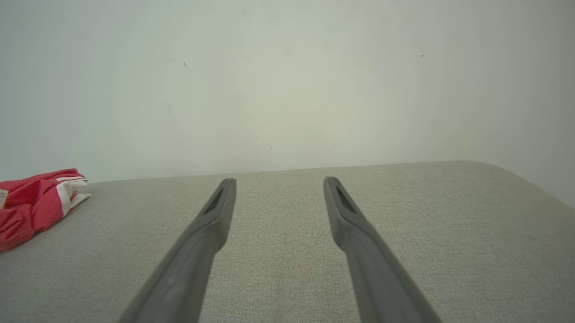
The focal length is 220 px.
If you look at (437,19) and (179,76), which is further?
(179,76)

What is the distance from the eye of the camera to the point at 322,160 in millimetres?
632

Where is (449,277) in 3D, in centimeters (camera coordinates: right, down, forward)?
(16.2, 10.0, 21.6)

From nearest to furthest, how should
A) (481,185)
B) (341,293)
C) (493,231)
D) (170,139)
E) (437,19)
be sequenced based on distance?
(341,293) < (493,231) < (481,185) < (437,19) < (170,139)

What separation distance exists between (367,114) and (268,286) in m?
0.49

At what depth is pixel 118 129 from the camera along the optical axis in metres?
0.66

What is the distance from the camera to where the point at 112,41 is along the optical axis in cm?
55.7

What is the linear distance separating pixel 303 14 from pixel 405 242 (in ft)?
1.69

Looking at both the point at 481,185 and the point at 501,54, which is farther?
the point at 501,54

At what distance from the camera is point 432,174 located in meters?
0.40

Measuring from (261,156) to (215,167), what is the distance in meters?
0.15

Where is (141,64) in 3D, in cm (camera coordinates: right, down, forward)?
(-39.0, -30.3, 57.5)

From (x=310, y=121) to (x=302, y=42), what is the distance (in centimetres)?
18.6

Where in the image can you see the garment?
(31, 204)

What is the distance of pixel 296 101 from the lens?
571 mm

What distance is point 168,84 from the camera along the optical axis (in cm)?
58.8

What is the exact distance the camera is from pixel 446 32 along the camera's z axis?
1.555 ft

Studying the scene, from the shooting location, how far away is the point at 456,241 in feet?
0.83
